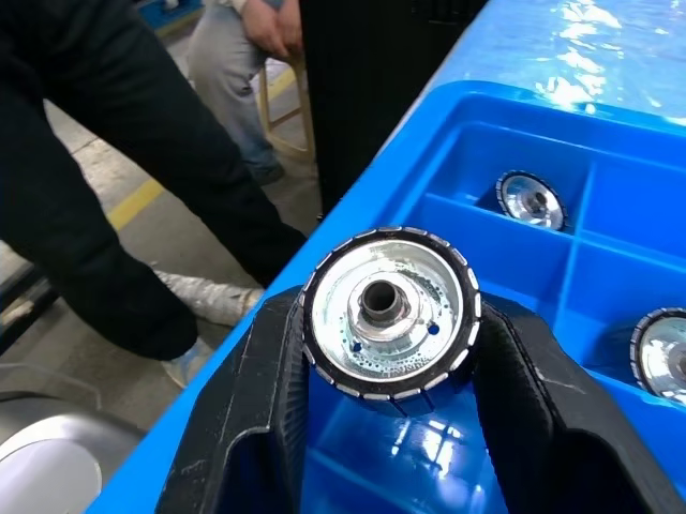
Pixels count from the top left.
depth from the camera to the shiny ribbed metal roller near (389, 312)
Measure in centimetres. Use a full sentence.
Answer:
The shiny ribbed metal roller near (389, 312) lies at roughly 8.0 cm from the camera.
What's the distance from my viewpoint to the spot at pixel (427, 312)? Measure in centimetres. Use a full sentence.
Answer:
From the lens, the spot at pixel (427, 312) is about 8.4 cm away.
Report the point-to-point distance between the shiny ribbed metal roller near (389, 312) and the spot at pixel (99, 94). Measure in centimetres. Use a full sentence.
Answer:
Between the shiny ribbed metal roller near (389, 312) and the spot at pixel (99, 94), the distance is 60.7 cm.
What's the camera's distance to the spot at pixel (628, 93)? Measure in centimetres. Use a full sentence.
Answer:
The depth of the spot at pixel (628, 93) is 28.8 cm.
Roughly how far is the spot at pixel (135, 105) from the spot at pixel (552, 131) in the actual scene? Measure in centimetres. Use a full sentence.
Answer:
Taking depth into account, the spot at pixel (135, 105) and the spot at pixel (552, 131) are 57.4 cm apart.
